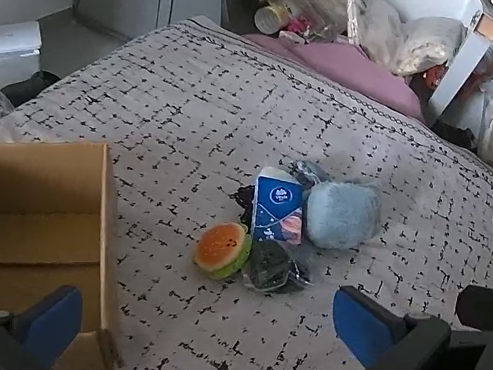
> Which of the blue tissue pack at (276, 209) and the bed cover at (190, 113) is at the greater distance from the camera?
The bed cover, I'd say.
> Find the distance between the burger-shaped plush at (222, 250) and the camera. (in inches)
Close to 15.6 inches.
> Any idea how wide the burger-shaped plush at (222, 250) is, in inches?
My estimate is 2.0 inches.
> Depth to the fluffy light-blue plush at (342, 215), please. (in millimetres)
Estimated at 408 millimetres.
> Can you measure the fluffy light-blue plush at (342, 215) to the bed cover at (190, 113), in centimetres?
About 26.5 centimetres apart.
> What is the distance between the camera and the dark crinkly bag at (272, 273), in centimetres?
Approximately 37.7 centimetres.
